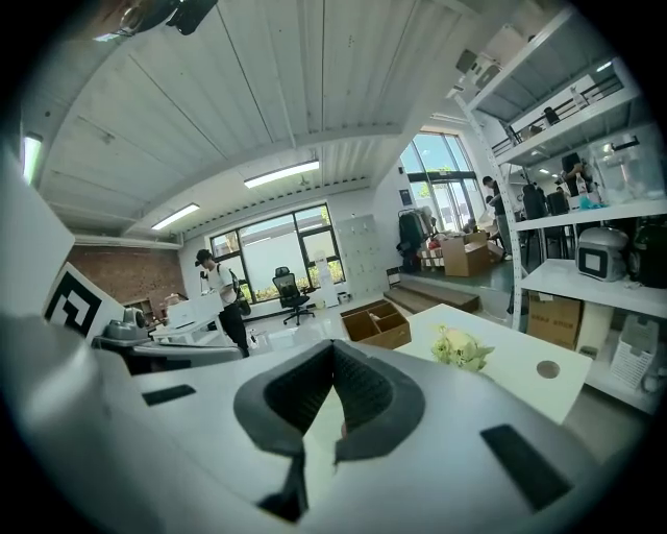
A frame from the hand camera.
Prompt: What's the distance to the pale yellow bloom located at (459,347) from the camera position?
1. 24 cm
2. 35 cm
3. 51 cm
4. 17 cm
Response: 1. 24 cm

Prompt: What's the distance to point (277,239) from the camera position?
1. 833 cm
2. 183 cm
3. 391 cm
Response: 3. 391 cm

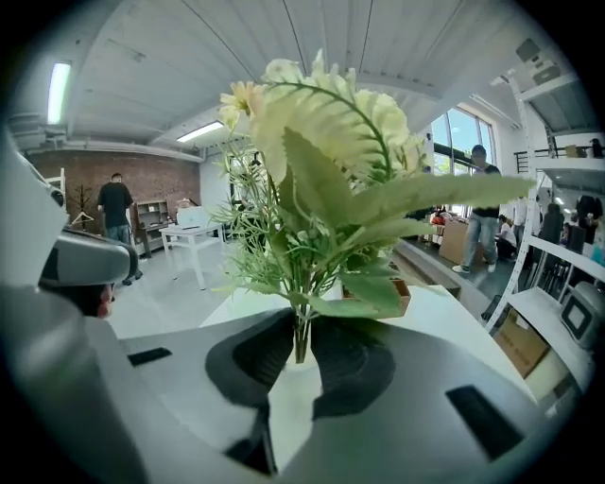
Prompt: What's the distance to point (186,129) from the camera position?
1. 220 cm
2. 117 cm
Response: 1. 220 cm

Prompt: What's the distance to point (415,130) from the camera position?
1. 70 cm
2. 115 cm
3. 188 cm
Response: 3. 188 cm

